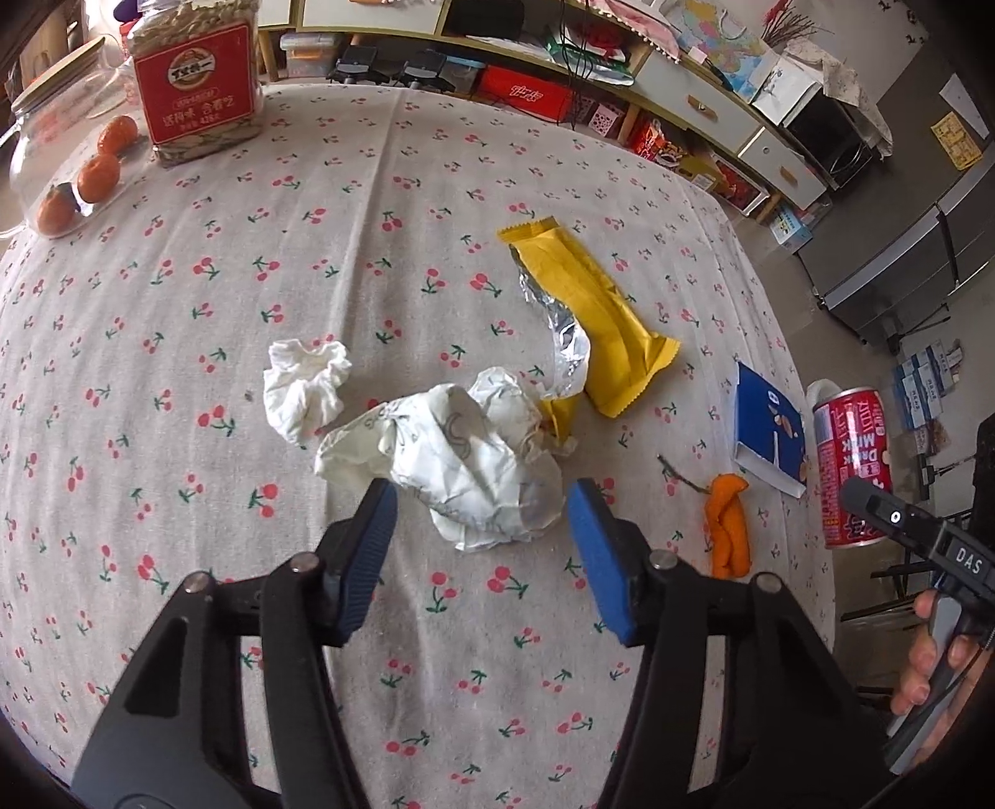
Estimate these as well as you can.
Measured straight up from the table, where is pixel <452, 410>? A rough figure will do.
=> 5 cm.
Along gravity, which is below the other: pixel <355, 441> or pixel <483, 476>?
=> Pixel <355, 441>.
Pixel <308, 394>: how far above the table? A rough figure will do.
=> 2 cm.
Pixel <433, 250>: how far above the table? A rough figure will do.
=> 0 cm.
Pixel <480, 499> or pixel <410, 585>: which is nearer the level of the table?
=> Pixel <410, 585>.
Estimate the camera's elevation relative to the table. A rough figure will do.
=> 16 cm.
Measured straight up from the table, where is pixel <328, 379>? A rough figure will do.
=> 2 cm.
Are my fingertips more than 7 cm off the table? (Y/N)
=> N.
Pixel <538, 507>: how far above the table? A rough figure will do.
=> 4 cm.
